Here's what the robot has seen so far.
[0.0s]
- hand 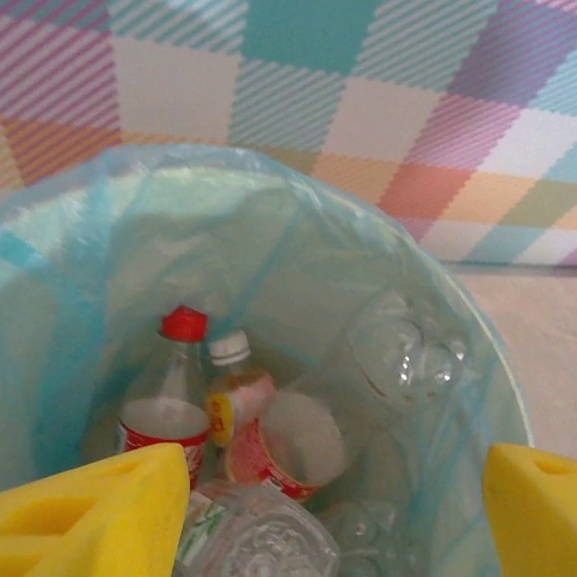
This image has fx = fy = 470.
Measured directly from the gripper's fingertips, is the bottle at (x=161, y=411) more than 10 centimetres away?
Yes
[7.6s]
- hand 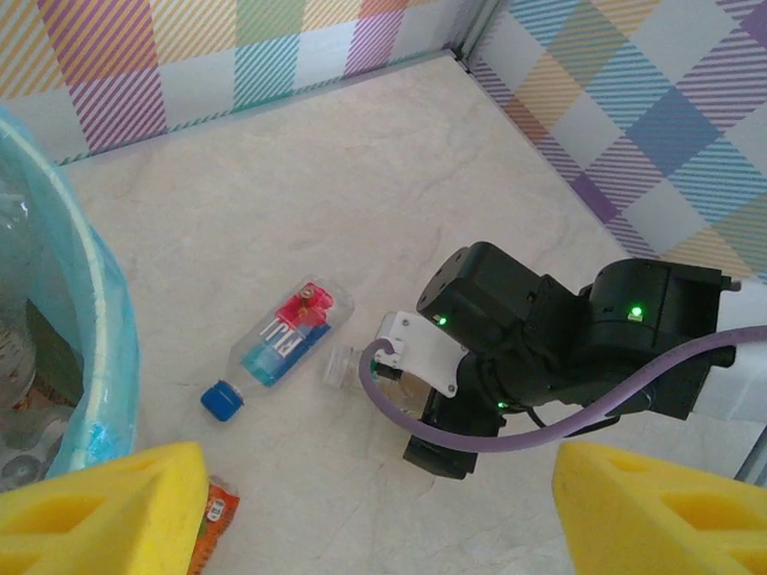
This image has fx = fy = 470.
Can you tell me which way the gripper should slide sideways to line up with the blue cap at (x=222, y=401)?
left
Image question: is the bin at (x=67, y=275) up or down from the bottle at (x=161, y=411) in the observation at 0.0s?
up
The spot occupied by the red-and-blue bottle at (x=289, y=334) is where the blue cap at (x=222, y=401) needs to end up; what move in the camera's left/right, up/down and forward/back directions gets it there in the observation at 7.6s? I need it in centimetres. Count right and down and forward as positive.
(5.2, -5.4, 2.7)
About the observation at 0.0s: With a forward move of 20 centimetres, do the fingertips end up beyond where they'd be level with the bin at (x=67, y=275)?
Yes
